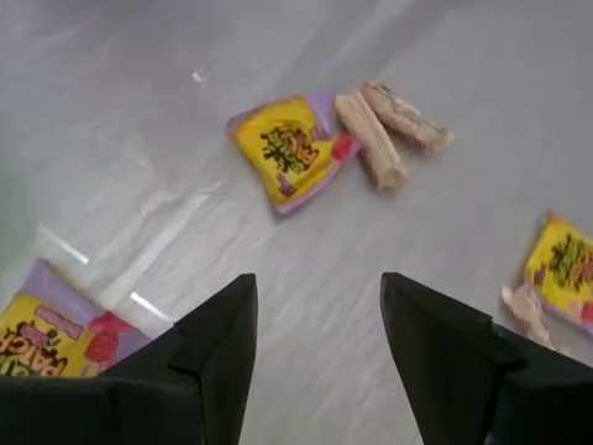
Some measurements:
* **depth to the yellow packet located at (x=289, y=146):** 0.269 metres
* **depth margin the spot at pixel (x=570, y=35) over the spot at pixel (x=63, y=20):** 0.150 metres
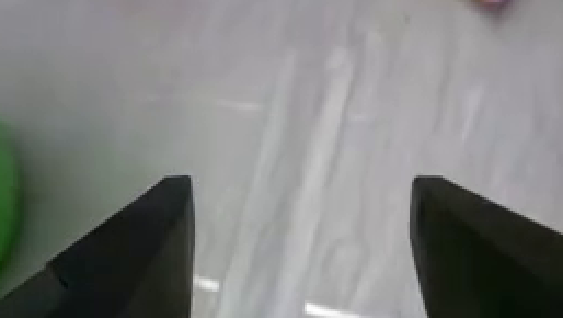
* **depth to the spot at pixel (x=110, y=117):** 0.319 metres
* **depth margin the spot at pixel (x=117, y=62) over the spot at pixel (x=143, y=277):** 0.252 metres
